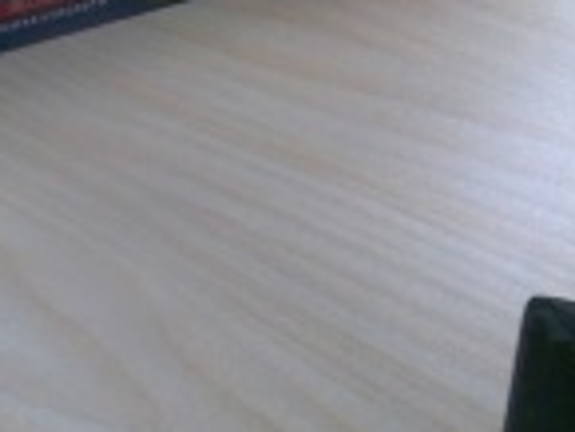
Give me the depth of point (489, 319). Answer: Looking through the camera, point (489, 319) is about 19.9 centimetres away.
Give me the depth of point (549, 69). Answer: Looking through the camera, point (549, 69) is about 26.4 centimetres away.
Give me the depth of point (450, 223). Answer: Looking through the camera, point (450, 223) is about 21.5 centimetres away.
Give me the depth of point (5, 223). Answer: Looking through the camera, point (5, 223) is about 18.2 centimetres away.
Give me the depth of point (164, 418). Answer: Looking through the camera, point (164, 418) is about 16.2 centimetres away.
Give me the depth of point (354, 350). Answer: Looking through the camera, point (354, 350) is about 18.4 centimetres away.
